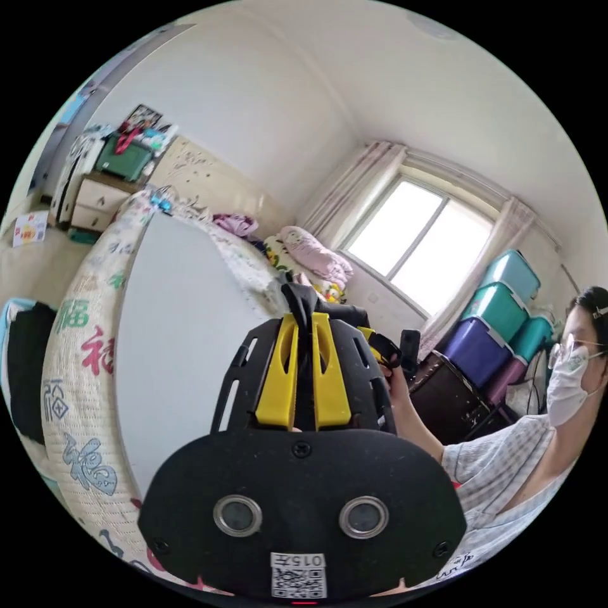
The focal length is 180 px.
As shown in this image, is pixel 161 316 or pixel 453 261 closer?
pixel 161 316

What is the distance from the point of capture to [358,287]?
6.412 feet

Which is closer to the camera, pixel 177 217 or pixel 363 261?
pixel 177 217

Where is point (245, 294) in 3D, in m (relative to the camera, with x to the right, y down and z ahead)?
(-0.271, -0.064, 0.761)

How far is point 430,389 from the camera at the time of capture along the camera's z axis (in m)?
0.91

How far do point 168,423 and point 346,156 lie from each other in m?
3.35

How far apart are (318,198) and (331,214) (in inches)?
17.91

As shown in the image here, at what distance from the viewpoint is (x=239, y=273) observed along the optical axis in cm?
93.3

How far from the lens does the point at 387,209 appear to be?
2054 mm

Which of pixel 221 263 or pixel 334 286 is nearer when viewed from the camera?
pixel 221 263

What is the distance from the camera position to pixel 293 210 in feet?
8.15

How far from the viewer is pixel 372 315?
183.4 centimetres

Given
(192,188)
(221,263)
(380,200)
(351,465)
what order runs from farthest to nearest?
(380,200)
(192,188)
(221,263)
(351,465)

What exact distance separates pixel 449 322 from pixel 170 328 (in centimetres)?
179.2

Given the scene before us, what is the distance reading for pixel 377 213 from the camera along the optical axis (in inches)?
83.62

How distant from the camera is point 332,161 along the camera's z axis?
2.14m

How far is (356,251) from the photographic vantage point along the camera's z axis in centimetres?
224.4

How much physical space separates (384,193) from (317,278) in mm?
1776

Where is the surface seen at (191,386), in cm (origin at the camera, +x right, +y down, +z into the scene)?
(-21.3, 14.2, 27.0)

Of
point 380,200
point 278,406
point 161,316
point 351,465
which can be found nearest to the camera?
point 351,465

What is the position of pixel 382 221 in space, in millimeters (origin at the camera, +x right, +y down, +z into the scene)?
(1026, -1167, 2080)

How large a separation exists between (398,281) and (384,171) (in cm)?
148.4

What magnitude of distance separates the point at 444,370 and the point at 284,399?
1.28m
